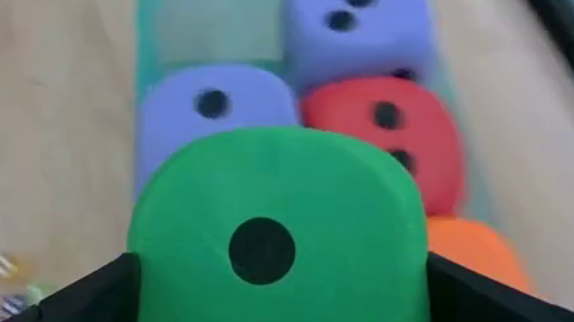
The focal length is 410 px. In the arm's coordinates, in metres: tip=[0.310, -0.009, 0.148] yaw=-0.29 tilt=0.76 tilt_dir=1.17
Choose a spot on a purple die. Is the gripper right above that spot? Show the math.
Purple die: at (357, 34)
Spot straight below the gripper: (274, 267)
Error right in the picture ≈ 0.058 m
Error up in the picture ≈ 0.136 m
Picture right, in the arm's axes = (cos(yaw), sin(yaw)) = (cos(-0.29), sin(-0.29)) = (0.958, -0.286)
Picture up, in the arm's axes = (-sin(yaw), cos(yaw)) = (0.286, 0.958)
Move = error right × picture right + error up × picture up = 0.058 × (0.958, -0.286) + 0.136 × (0.286, 0.958) = (0.094, 0.114) m
Goal = tip + move = (0.310, -0.009) + (0.094, 0.114) = (0.404, 0.105) m
Distance to move = √(0.094² + 0.114²) = 0.148 m
Lined up (within 0.02 m)? 0.148 ≥ 0.02, so no
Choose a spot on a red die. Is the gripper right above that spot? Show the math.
Red die: at (380, 109)
Spot straight below the gripper: (274, 267)
Error right in the picture ≈ 0.068 m
Error up in the picture ≈ 0.094 m
Picture right, in the arm's axes = (cos(yaw), sin(yaw)) = (cos(-0.29), sin(-0.29)) = (0.958, -0.286)
Picture up, in the arm's axes = (-sin(yaw), cos(yaw)) = (0.286, 0.958)
Move = error right × picture right + error up × picture up = 0.068 × (0.958, -0.286) + 0.094 × (0.286, 0.958) = (0.092, 0.071) m
Goal = tip + move = (0.310, -0.009) + (0.092, 0.071) = (0.402, 0.062) m
Distance to move = √(0.092² + 0.071²) = 0.116 m
Lined up (within 0.02 m)? 0.116 ≥ 0.02, so no
